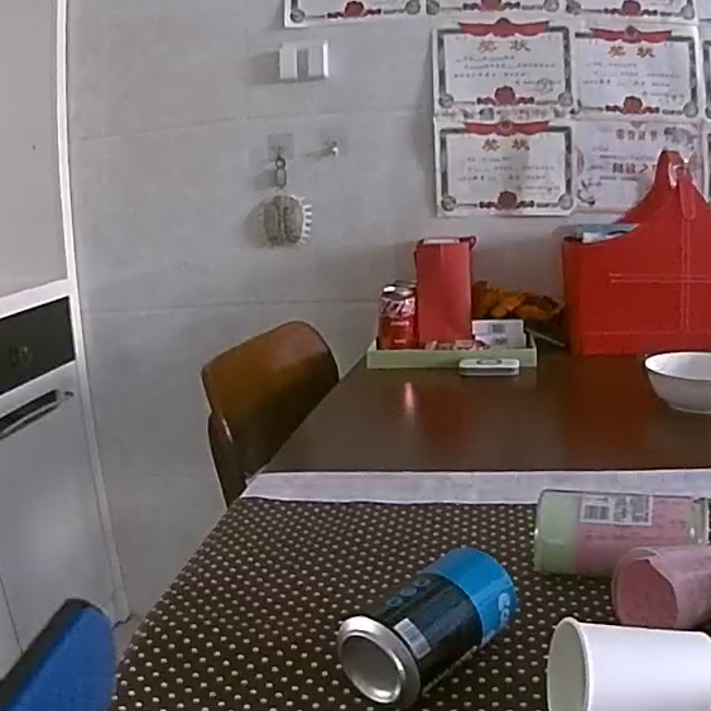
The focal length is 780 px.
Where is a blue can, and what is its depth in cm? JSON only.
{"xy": [398, 652], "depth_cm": 42.9}
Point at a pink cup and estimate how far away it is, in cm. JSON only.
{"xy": [658, 584], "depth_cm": 49.6}
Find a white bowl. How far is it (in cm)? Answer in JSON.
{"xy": [700, 384], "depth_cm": 98.8}
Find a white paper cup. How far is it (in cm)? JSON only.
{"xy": [615, 681], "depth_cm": 38.6}
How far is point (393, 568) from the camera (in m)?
0.63
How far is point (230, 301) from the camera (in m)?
1.62
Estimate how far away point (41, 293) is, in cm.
149.6
